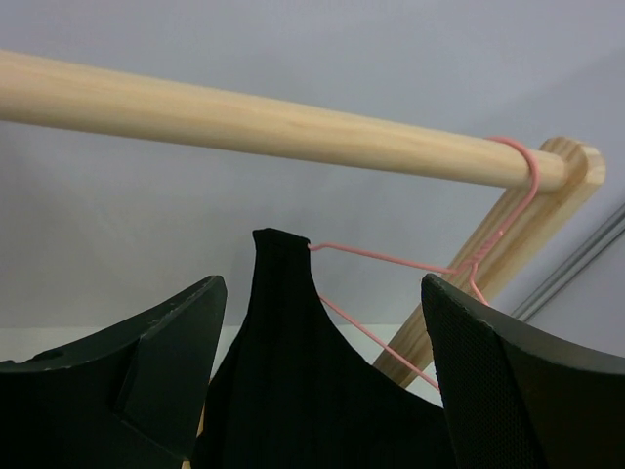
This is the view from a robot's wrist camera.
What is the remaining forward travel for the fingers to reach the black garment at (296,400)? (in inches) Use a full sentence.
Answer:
For the fingertips to be even with the black garment at (296,400), the arm must advance 2.0 inches.
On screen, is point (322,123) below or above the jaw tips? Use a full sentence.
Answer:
In the picture, point (322,123) is above the jaw tips.
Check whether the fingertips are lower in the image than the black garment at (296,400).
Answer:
No.
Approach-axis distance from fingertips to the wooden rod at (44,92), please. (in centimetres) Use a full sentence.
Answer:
Ignoring sideways offset, the wooden rod at (44,92) is ahead of the fingertips along the gripper's pointing direction by 5.6 centimetres.
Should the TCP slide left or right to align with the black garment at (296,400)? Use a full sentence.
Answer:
Aligning the TCP with the black garment at (296,400) requires a shift to the left.
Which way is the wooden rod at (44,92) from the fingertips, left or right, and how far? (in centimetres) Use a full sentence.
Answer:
The lateral move that lines the hand up with the wooden rod at (44,92) is 10.9 centimetres left.
